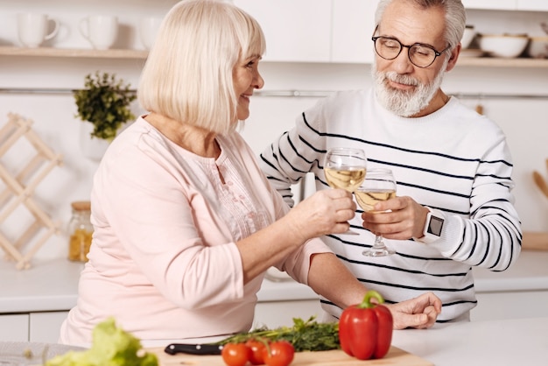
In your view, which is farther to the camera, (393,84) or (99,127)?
(99,127)

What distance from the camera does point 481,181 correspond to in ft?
6.48

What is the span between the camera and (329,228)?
1.53 metres

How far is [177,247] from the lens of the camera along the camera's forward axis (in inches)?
56.1

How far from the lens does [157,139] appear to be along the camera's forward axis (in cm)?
154

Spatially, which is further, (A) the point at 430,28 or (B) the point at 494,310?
(B) the point at 494,310

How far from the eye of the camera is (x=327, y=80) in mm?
3074

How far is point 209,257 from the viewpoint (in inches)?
56.6

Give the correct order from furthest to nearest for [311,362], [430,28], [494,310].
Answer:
[494,310] → [430,28] → [311,362]

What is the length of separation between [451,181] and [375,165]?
18 cm

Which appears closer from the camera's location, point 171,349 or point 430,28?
point 171,349

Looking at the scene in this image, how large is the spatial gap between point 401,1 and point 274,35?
2.69 ft

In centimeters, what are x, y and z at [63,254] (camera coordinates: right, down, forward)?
(-73, 25, 293)

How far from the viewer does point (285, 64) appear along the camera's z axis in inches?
118

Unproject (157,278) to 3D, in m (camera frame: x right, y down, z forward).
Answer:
(-0.20, 0.16, 1.44)

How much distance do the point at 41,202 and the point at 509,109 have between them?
5.87 feet

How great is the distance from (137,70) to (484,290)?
1392 millimetres

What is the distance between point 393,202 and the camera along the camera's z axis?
5.54 ft

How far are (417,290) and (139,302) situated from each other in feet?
2.37

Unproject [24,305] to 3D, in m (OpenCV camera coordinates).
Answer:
(-0.70, 0.35, 2.38)

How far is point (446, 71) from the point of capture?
6.81 ft

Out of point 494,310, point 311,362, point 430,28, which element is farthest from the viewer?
point 494,310

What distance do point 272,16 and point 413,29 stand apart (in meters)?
0.86
